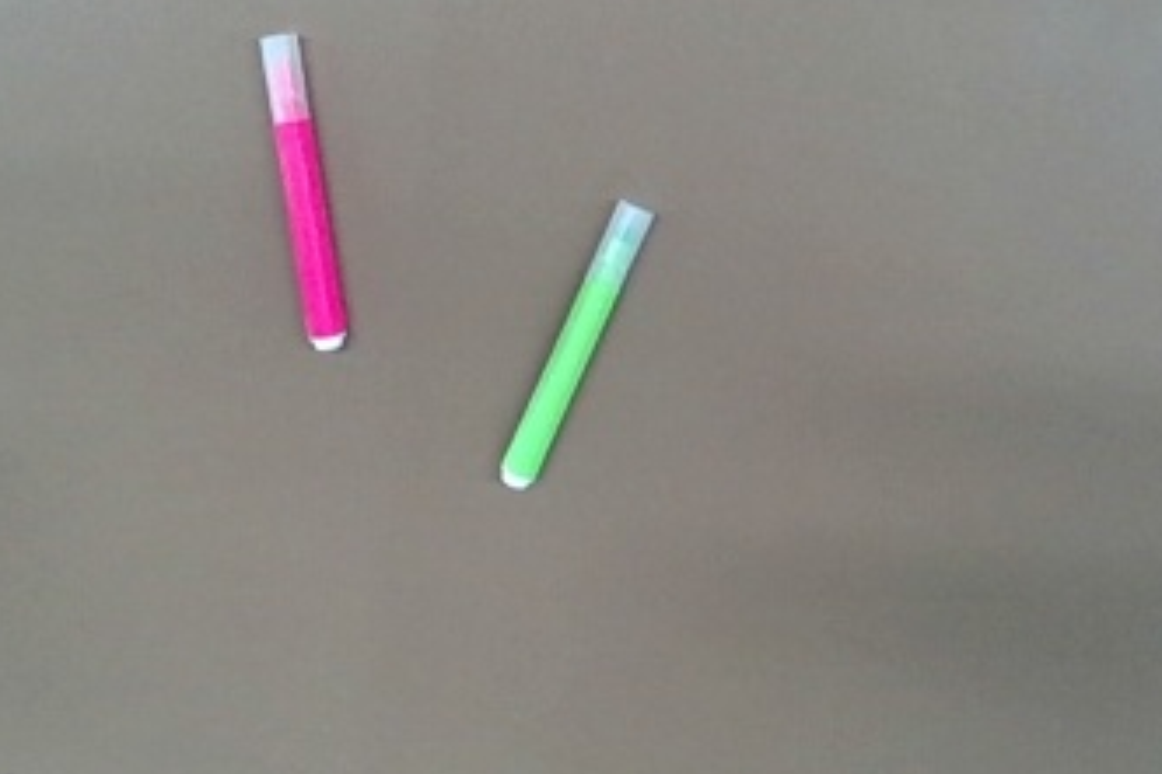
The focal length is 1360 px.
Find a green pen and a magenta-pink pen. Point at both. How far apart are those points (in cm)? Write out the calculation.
Green pen: at (628, 229), depth ≈ 56.8 cm
Magenta-pink pen: at (285, 54), depth ≈ 55.7 cm
Difference across the image ≈ 15.9 cm
Depth difference = 56.8 - 55.7 = 1.1 cm
Distance = √(difference across the image² + depth difference²) = √(15.9² + 1.1²) = 15.9 cm
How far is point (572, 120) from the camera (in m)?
0.566
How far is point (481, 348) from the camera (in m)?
0.587
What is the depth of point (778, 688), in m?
0.616
